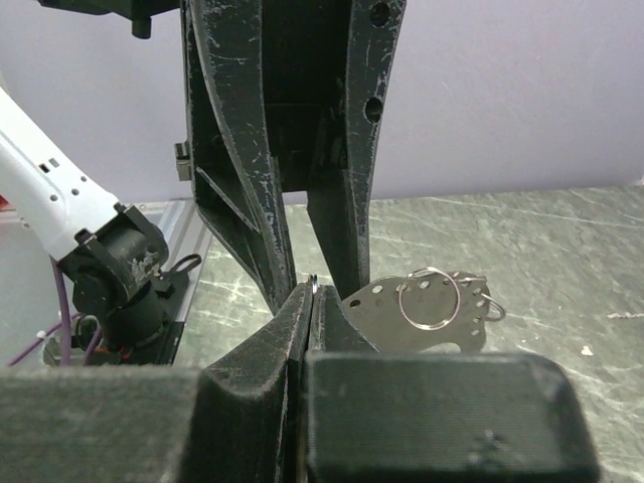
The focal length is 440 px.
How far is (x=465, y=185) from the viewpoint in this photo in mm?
727

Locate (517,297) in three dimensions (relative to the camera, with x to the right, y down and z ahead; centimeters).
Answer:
(23.3, 6.6, 51.1)

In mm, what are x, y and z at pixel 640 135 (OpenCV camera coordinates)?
(514, -171, 683)

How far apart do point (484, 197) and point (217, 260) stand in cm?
42.5

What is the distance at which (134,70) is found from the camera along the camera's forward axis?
0.609 metres

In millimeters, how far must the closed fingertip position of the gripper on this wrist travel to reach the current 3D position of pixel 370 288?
20

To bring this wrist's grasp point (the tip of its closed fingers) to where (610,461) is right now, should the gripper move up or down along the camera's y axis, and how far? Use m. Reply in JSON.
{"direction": "down", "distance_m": 0.165}

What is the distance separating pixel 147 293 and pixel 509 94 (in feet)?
1.847

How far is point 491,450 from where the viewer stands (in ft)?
0.096

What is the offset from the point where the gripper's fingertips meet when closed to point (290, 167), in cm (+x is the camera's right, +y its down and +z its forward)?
(-1.3, -5.0, 4.2)

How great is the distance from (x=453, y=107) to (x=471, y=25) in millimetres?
113

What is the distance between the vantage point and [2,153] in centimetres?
35.9

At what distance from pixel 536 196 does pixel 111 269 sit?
616mm

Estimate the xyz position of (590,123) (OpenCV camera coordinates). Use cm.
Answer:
(42.2, -18.6, 66.8)

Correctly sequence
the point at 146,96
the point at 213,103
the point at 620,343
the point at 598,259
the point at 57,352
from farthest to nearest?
the point at 146,96 > the point at 598,259 > the point at 57,352 > the point at 620,343 > the point at 213,103

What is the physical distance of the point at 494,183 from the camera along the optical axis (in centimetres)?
72.7

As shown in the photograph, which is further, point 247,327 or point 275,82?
point 247,327

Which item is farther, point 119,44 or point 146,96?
point 146,96

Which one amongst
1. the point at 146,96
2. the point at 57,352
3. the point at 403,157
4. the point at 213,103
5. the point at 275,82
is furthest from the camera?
the point at 403,157

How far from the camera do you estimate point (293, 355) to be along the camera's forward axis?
8.5 cm

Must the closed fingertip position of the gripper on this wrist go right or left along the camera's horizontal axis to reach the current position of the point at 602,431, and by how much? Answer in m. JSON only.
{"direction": "right", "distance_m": 0.248}

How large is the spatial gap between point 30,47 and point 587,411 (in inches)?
30.93

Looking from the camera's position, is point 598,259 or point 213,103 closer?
point 213,103

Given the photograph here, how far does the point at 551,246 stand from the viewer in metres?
0.584

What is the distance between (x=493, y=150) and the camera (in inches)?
27.20

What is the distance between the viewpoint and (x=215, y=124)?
169 millimetres

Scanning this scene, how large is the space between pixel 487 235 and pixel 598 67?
0.296 meters
